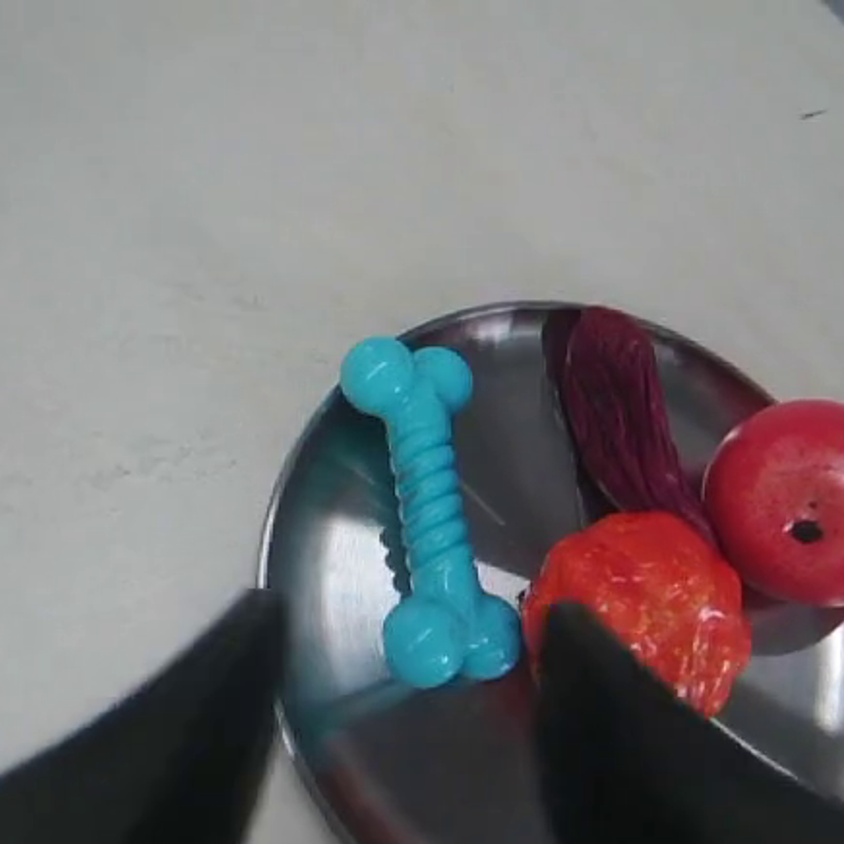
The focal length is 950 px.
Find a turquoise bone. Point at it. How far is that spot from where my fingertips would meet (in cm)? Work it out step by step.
Where the fingertips would meet: at (405, 691), depth ~ 12.0 cm
Turquoise bone: at (426, 512), depth ~ 35.7 cm
Forward = object depth - fingertip depth = 35.7 - 12.0 = 23.7 cm
Right of the fingertips ~ 1.1 cm
Down from the fingertips ~ -0.1 cm
Total distance = sqrt(forward**2 + right**2 + down**2) = sqrt(23.7**2 + 1.1**2 + (-0.1)**2) = 23.7 cm
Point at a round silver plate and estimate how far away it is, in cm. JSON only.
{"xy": [357, 581], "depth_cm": 37.1}
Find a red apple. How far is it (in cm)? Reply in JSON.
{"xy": [817, 500], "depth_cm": 35.7}
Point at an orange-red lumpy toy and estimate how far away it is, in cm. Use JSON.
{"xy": [647, 601], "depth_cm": 33.2}
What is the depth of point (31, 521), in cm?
35.4
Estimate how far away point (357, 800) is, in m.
0.341
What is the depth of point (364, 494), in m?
0.385
